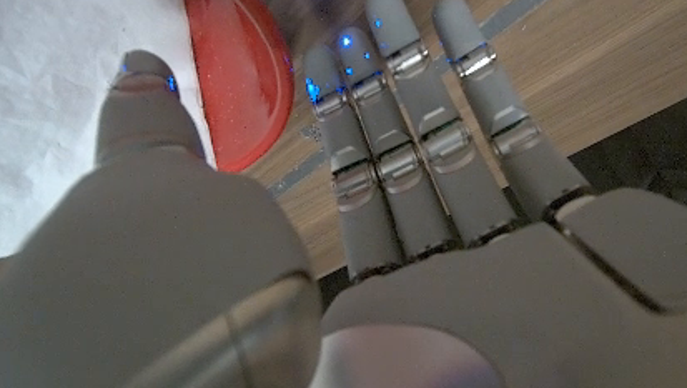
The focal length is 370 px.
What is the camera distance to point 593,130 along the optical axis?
36.1 centimetres

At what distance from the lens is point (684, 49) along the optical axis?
0.870 feet

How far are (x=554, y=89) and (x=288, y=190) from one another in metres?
0.253

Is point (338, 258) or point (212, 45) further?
point (338, 258)

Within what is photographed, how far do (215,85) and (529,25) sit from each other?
7.65 inches

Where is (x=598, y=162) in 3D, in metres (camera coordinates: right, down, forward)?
(0.283, -0.032, 0.380)

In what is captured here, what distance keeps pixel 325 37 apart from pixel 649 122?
359mm

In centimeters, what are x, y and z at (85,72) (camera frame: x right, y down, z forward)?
(-10.8, -4.8, 16.8)

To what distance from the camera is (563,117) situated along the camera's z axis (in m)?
0.329

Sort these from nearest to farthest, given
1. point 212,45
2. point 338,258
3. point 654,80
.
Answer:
1. point 212,45
2. point 654,80
3. point 338,258

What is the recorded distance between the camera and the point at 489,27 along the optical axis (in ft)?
0.719

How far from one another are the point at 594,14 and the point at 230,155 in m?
0.245

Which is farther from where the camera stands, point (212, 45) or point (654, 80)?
point (654, 80)

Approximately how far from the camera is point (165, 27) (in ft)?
0.582

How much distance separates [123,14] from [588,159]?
432 mm

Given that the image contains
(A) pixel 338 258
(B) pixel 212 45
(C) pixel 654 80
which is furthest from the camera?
(A) pixel 338 258

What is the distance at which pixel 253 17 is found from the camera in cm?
12.4

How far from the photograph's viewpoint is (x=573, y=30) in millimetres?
232

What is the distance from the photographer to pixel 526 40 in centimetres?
23.4

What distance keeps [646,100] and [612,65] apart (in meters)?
0.092

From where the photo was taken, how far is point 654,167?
341 millimetres

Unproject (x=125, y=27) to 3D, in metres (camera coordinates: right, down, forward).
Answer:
(-0.094, -0.068, 0.171)
